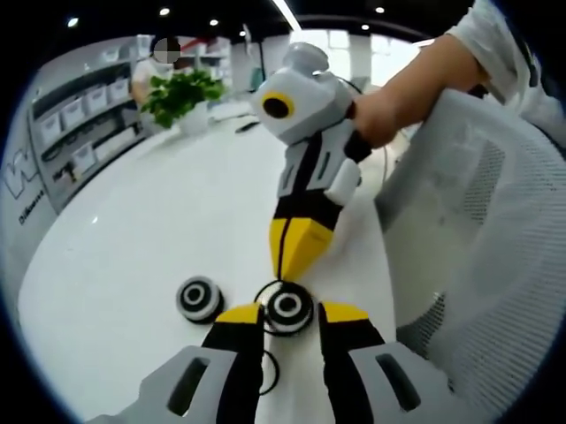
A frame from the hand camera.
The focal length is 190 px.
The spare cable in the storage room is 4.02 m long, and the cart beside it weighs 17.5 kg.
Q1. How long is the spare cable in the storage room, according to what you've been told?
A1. 4.02 m

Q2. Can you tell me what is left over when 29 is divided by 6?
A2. The remainder is 5.

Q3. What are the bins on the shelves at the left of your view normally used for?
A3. Storing things

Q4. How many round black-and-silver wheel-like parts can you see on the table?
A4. There are two of them on the table.

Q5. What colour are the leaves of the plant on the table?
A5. The leaves are green.

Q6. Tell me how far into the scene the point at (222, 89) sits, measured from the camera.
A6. 571 millimetres.

